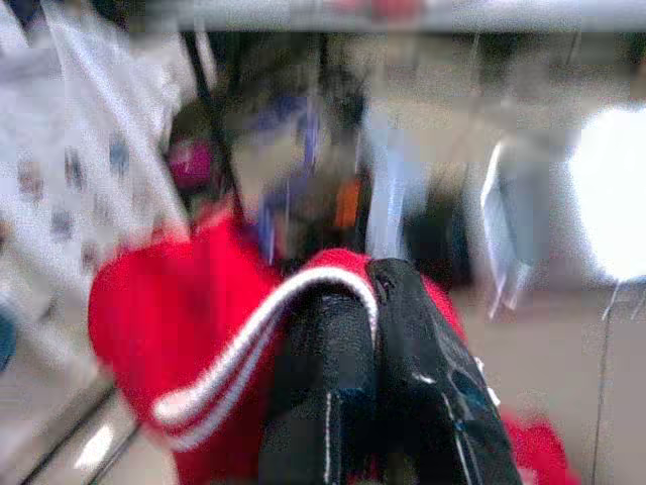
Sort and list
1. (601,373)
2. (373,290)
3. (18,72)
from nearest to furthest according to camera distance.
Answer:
(373,290), (18,72), (601,373)

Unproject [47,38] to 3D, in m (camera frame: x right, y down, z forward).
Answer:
(-0.390, -0.286, 0.574)

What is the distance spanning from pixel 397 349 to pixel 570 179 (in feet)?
0.321

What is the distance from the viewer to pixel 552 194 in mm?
125

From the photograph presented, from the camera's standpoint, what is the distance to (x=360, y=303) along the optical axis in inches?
2.75

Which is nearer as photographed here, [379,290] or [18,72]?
[379,290]

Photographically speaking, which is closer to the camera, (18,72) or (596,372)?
(18,72)

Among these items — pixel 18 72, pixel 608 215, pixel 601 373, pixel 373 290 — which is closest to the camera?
pixel 373 290

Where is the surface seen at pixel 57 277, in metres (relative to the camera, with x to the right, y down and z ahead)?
(-0.513, 0.067, 0.780)

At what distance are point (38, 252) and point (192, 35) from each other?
20.40 inches

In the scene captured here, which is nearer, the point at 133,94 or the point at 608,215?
the point at 608,215

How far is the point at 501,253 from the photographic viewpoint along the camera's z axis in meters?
0.126

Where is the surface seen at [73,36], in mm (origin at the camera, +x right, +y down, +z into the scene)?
(-358, -292, 579)

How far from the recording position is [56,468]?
0.878 m

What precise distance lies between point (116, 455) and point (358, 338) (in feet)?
3.373

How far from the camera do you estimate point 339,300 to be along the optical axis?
0.069m

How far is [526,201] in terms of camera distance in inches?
4.98

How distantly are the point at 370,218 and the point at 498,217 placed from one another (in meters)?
0.040

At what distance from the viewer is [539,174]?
12.9 centimetres

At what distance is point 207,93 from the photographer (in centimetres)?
94.1

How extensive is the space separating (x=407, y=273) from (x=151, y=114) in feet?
2.298

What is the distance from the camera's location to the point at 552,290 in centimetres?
11.8

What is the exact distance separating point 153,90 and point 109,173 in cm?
16.6
